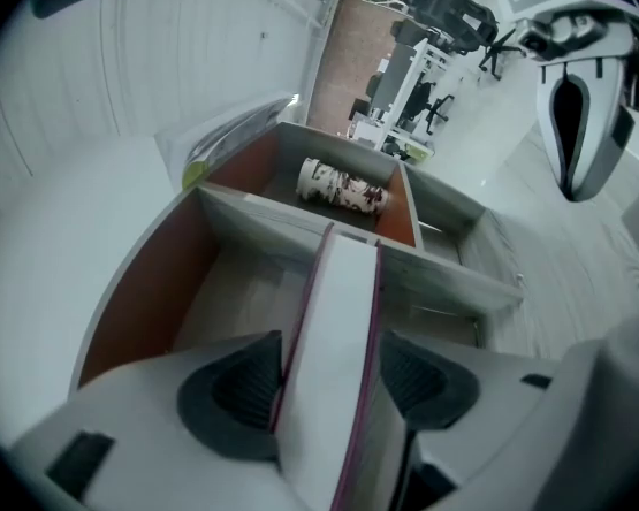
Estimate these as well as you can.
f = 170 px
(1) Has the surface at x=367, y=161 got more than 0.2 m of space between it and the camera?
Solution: Yep
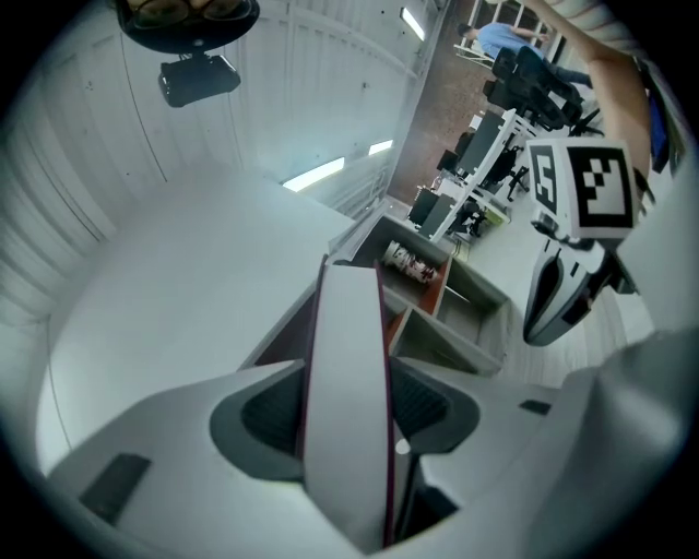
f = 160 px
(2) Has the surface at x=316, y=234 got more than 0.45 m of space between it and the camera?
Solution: Yep
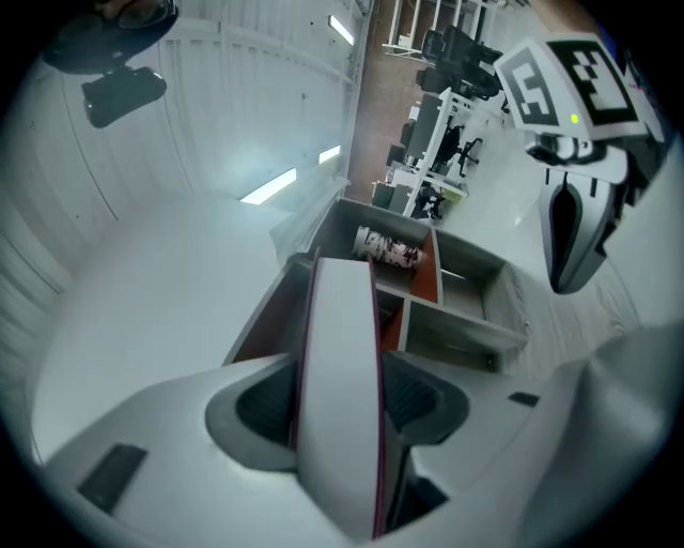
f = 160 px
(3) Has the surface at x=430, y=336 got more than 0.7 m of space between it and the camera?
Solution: Nope
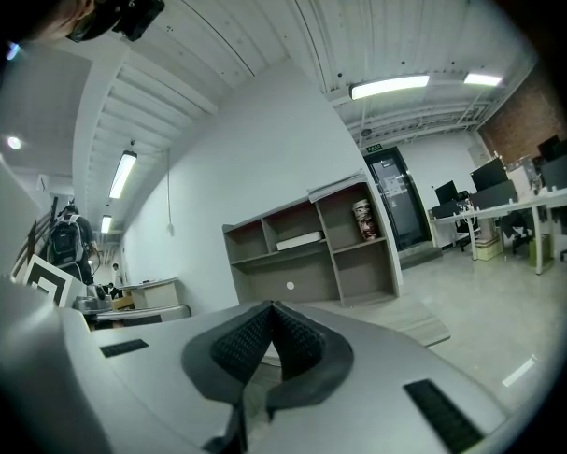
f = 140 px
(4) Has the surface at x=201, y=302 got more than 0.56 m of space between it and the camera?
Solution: Yep
